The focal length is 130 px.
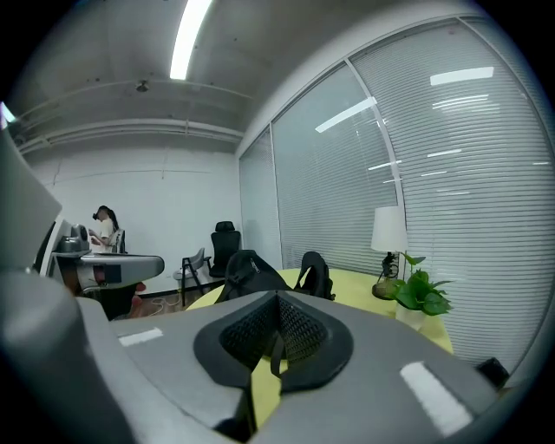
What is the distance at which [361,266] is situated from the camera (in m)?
0.752

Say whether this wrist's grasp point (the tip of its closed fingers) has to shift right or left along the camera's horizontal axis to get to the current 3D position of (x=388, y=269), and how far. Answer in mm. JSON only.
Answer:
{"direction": "right", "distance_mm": 473}

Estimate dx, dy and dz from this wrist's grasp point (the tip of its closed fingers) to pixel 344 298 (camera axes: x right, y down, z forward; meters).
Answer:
(0.307, 0.292, 0.398)

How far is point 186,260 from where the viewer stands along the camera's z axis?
1836 millimetres

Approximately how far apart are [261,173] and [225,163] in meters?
1.202

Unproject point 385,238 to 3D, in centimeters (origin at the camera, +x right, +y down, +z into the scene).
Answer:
(42.6, 6.6, 43.3)

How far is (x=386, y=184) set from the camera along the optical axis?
0.616 m

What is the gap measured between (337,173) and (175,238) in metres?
2.447

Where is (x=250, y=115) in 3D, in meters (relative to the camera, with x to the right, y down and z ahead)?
(-0.499, -1.904, 1.933)

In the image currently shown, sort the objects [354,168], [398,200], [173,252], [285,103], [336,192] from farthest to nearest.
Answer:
[173,252] → [285,103] → [336,192] → [354,168] → [398,200]

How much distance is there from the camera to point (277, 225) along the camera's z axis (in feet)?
4.745

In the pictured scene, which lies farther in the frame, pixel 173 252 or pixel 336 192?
pixel 173 252

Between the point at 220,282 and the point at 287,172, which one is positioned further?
the point at 220,282

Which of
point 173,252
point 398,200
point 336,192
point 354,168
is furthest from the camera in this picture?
point 173,252

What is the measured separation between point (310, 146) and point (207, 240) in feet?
7.054

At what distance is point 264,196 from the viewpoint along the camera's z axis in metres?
1.652

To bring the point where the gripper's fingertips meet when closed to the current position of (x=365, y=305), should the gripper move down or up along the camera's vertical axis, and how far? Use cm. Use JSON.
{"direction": "down", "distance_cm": 28.4}

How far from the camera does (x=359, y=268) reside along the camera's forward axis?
0.761m

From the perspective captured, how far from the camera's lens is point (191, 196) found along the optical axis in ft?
6.689

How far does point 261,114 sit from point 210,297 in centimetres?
229.1

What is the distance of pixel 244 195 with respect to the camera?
7.182 feet

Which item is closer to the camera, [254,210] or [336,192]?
[336,192]

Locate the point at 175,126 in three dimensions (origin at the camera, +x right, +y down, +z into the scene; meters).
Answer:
(-1.652, -1.552, 1.499)

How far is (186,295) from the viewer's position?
5.798ft

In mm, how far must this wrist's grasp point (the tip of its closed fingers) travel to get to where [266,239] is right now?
1569

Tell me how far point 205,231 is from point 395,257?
2475 mm

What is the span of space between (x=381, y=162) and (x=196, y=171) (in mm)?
2662
